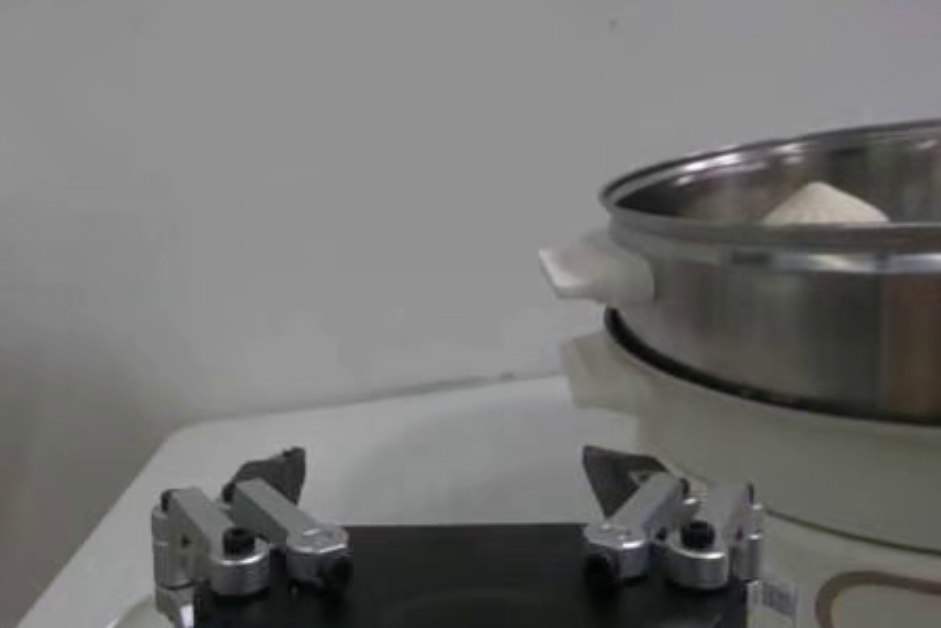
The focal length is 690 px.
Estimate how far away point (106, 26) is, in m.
0.633
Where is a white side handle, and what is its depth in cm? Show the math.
Pixel: (594, 270)
Opposite edges: (550, 285), (644, 261)
Size in the image = √((644 − 550)² + (285 − 261)²) = 97 px
True size ≈ 4.4 cm
Depth = focal length × true size ÷ size in the image = 690 × 4.4 ÷ 97 = 31.3 cm
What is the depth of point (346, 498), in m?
0.544
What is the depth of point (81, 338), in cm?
72.1
